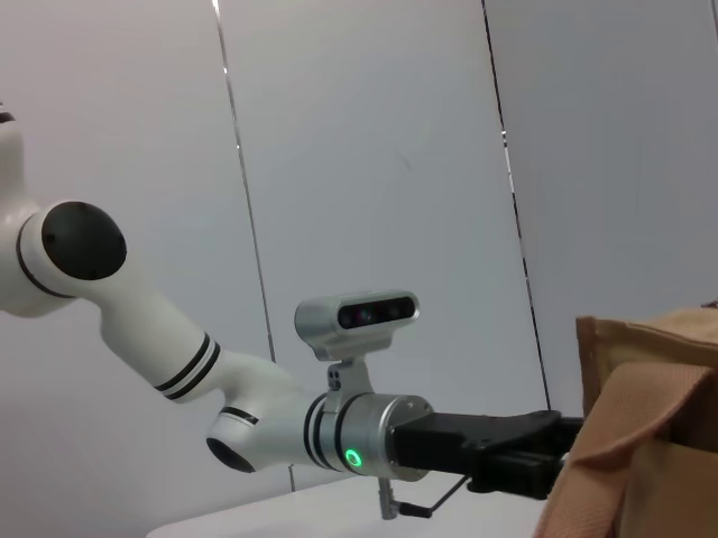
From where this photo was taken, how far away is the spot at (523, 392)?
Around 103.6 cm.

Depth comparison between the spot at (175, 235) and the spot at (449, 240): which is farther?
The spot at (449, 240).

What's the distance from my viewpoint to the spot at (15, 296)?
Around 52.6 cm.

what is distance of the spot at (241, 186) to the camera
Around 90.0 cm.

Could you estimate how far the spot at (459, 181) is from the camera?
Around 101.6 cm.

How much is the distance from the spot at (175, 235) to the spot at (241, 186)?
Around 10.8 cm.

